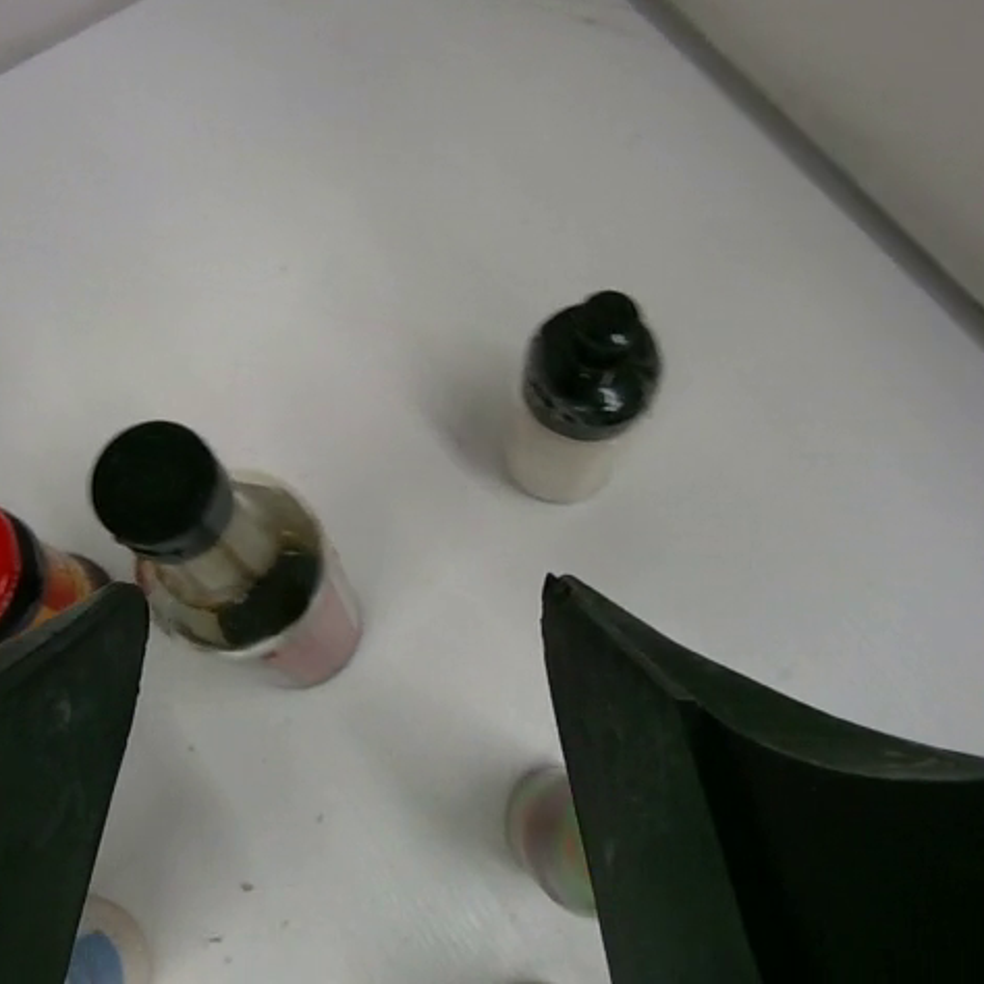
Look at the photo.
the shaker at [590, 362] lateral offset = 0.094 m to the right.
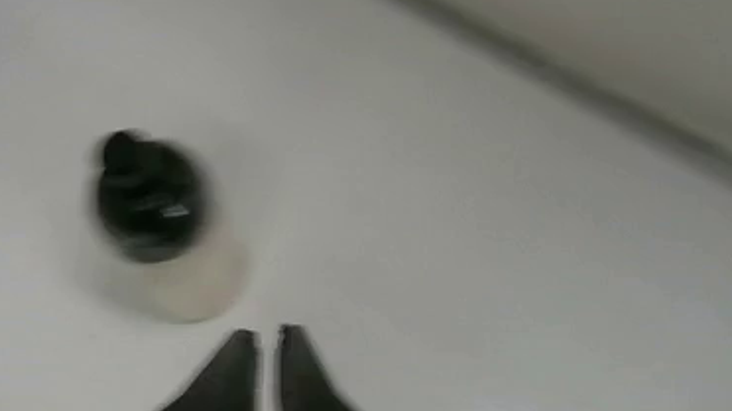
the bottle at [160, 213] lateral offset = 0.055 m to the left.
